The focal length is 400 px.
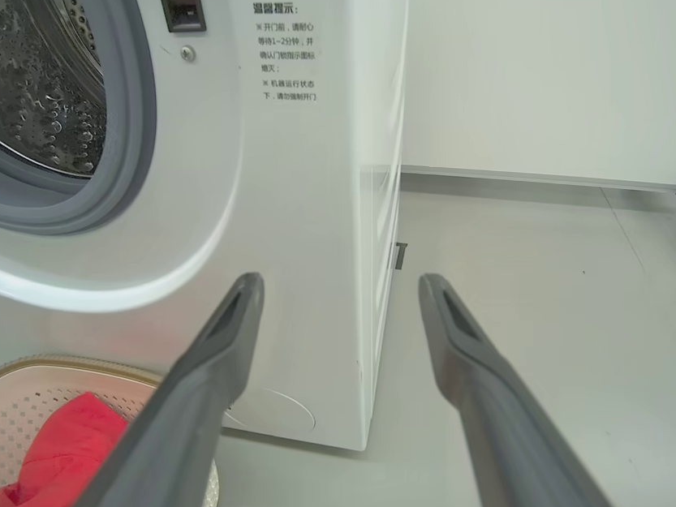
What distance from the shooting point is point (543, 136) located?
76.9 cm

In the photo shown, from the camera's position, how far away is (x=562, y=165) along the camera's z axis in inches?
31.56

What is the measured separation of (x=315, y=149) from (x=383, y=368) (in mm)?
409

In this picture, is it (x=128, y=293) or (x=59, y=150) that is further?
(x=59, y=150)

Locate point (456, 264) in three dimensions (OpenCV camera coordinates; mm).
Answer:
(212, 21, 728)

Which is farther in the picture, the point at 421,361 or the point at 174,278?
the point at 421,361

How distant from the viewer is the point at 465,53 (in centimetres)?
69.9

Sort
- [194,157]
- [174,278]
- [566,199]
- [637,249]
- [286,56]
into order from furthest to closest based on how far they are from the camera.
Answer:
[566,199], [637,249], [174,278], [194,157], [286,56]

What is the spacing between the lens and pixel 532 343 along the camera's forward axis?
1.940ft

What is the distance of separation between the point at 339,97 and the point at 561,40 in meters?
0.649

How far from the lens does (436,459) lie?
0.460 metres

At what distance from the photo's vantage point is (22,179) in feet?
1.193

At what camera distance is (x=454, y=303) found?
0.303 ft

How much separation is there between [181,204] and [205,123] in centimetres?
6.9

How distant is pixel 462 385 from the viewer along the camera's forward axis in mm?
78

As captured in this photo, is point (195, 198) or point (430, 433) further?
point (430, 433)

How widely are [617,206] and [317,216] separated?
870 mm

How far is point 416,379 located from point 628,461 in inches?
9.88

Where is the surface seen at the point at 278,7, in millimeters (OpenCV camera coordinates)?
(-26, -109, 173)

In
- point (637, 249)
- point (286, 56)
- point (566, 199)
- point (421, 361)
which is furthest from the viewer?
point (566, 199)

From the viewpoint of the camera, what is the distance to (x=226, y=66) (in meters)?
0.208

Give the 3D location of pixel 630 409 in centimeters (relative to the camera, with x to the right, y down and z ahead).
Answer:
(36.8, 19.7, 50.7)

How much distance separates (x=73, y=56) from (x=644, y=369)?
3.081ft
